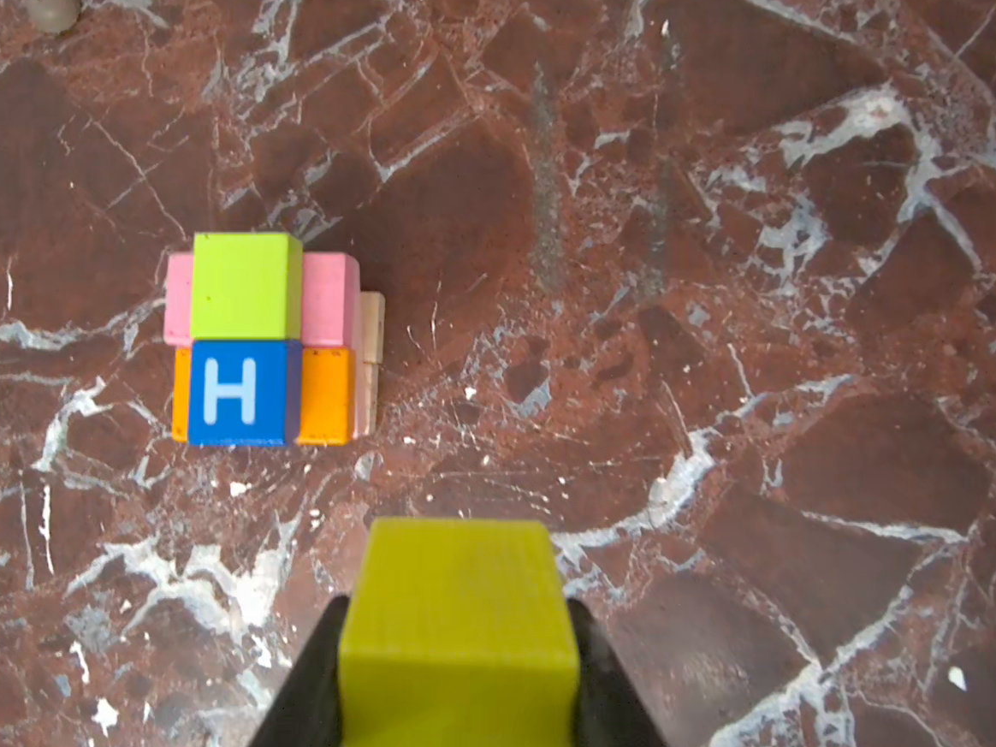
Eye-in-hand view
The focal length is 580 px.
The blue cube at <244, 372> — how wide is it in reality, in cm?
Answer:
3.3 cm
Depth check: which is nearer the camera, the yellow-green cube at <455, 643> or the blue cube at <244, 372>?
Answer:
The yellow-green cube
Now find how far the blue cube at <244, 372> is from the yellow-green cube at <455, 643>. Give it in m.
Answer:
0.119 m
